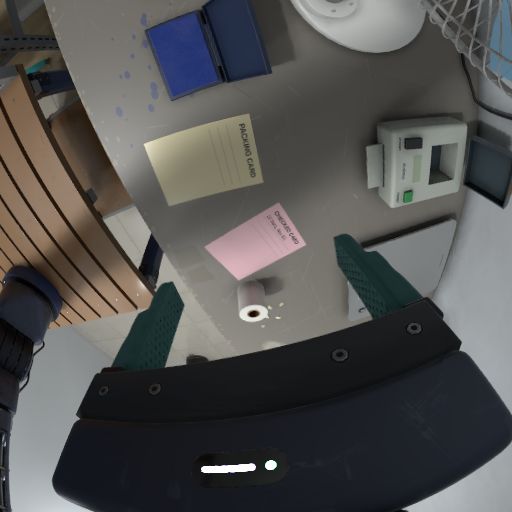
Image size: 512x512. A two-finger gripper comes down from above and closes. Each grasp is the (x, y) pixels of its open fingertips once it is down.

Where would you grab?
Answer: [[233, 303], [271, 298]]

